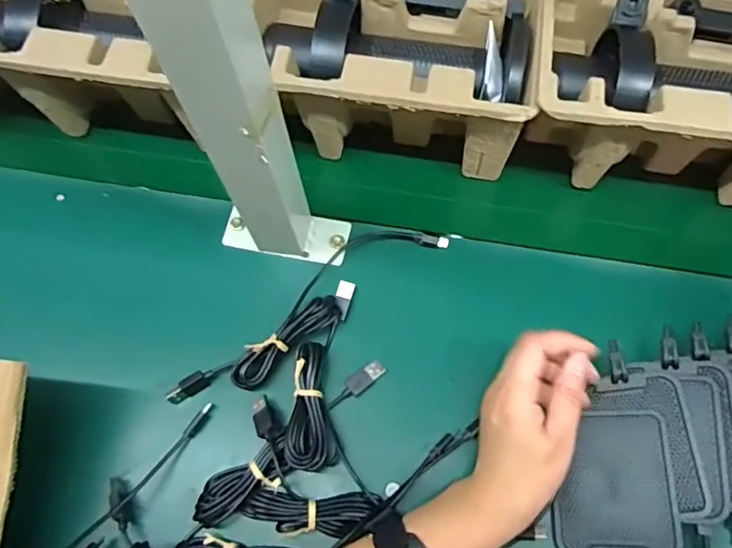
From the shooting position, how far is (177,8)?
0.241 m

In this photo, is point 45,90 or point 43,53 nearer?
point 43,53

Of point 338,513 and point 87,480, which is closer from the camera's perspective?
point 338,513

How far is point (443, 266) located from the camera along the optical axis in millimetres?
461

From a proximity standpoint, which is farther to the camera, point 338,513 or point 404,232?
point 404,232

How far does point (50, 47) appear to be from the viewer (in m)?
0.416

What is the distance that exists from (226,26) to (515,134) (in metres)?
0.240

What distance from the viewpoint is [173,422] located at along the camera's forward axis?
459 millimetres

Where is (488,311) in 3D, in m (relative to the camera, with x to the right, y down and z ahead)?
(0.102, 0.031, 0.460)

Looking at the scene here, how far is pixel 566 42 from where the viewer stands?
0.466 metres

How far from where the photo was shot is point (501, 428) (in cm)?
33.7

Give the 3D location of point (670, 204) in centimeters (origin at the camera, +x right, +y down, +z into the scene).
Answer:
(27.6, -6.3, 49.9)

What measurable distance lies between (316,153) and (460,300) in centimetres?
18.1

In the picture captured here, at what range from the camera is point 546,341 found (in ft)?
1.147

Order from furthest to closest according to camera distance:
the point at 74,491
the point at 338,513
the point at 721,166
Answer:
the point at 721,166, the point at 74,491, the point at 338,513

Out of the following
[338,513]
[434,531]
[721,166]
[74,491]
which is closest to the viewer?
[434,531]

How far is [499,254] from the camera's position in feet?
1.521

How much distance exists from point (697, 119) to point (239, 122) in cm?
29.9

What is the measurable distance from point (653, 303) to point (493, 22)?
0.831 ft

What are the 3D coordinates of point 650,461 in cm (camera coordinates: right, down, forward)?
(19.6, 12.9, 37.3)

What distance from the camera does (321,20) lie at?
1.398ft

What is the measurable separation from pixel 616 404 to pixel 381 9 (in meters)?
0.346

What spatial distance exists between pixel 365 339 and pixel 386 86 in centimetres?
19.0
